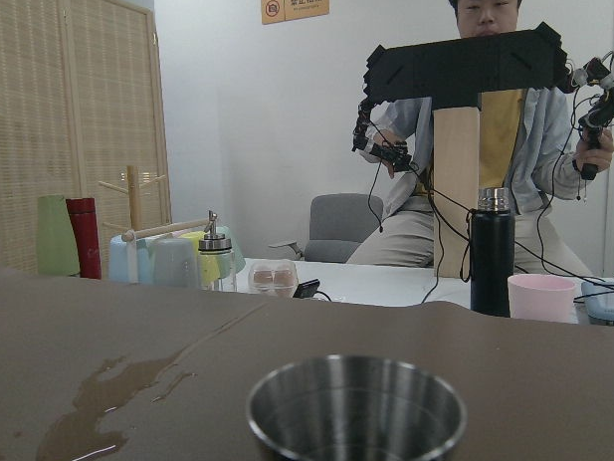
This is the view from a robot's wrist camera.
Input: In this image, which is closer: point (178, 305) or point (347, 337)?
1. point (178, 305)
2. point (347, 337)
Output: 2. point (347, 337)
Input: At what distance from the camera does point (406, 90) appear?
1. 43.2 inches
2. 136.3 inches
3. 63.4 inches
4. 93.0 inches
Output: 1. 43.2 inches
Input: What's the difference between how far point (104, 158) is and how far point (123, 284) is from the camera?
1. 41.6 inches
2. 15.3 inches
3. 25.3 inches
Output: 1. 41.6 inches
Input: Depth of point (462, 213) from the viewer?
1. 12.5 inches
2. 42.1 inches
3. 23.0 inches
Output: 2. 42.1 inches
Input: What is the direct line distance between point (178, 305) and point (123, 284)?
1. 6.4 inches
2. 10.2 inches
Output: 1. 6.4 inches
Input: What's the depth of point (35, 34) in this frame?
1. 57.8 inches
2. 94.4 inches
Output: 1. 57.8 inches
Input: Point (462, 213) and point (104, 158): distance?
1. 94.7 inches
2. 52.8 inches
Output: 2. 52.8 inches
